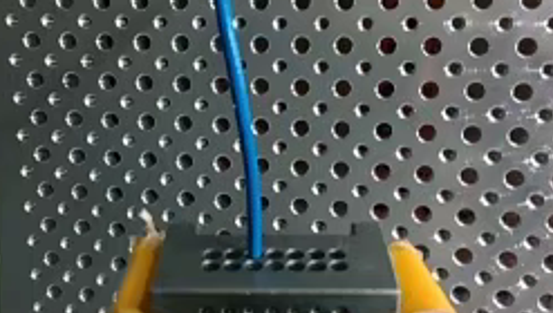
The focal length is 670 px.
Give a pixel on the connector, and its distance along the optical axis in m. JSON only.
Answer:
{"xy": [274, 276], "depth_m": 0.105}

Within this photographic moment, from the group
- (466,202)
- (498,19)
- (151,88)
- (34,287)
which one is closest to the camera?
(498,19)

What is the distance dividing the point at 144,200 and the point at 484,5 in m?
0.193

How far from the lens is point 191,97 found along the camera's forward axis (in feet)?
1.103

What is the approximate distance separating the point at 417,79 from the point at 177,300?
0.231 meters

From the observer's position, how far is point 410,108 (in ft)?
1.055

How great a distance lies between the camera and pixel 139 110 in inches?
13.51

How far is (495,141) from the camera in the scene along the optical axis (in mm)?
313

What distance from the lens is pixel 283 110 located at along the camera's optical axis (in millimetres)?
334

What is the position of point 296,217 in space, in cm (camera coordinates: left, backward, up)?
(-1.0, -34.0, -3.1)

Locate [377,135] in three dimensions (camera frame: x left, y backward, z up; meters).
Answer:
(-0.049, -0.326, 0.010)

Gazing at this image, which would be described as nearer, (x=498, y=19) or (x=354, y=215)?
(x=498, y=19)

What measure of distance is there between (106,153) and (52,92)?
0.042m

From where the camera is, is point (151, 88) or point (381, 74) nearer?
point (381, 74)

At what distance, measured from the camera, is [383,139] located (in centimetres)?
32.2

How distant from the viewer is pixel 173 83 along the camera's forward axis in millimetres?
337

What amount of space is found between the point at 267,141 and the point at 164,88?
0.059 metres

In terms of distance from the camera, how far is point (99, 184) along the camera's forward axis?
0.358 meters

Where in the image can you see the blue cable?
(236,81)
